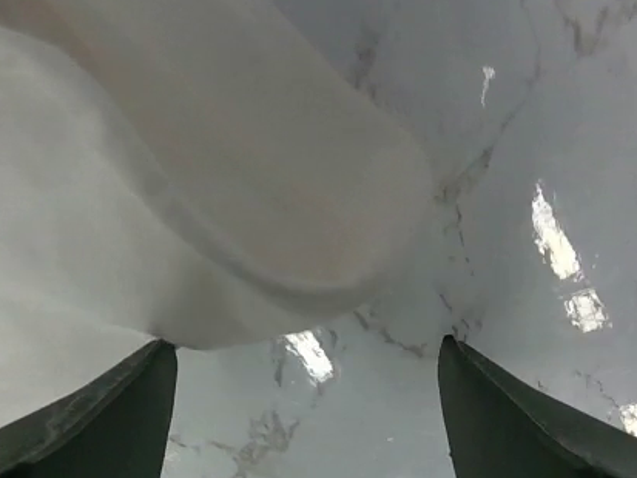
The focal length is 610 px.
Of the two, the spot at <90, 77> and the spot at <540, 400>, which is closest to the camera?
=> The spot at <540, 400>
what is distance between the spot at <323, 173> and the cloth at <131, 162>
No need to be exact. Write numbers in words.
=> Forty-four millimetres
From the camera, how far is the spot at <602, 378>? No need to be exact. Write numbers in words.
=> One hundred forty-nine millimetres
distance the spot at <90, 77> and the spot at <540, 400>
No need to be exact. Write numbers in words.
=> One hundred thirteen millimetres
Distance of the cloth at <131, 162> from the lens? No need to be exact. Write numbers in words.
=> One hundred thirty-eight millimetres
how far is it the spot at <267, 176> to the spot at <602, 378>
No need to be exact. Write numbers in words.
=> Ninety-seven millimetres
